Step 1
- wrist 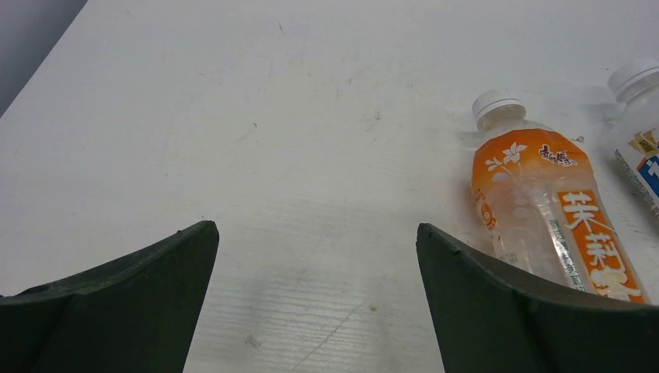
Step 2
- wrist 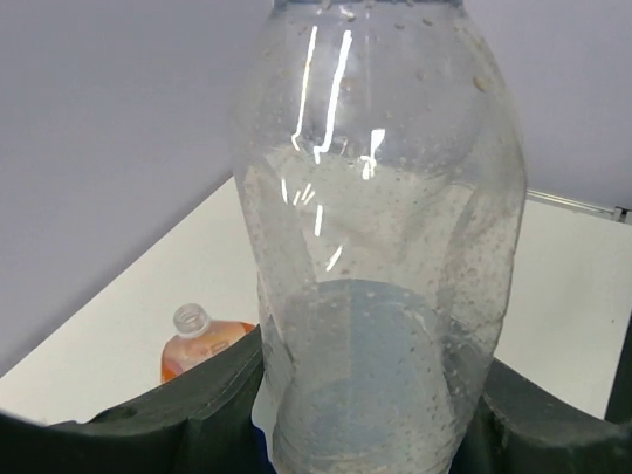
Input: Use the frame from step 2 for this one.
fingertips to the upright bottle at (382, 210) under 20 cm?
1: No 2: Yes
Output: 2
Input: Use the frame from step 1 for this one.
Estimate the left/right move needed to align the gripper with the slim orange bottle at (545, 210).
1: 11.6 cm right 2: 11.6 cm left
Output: 1
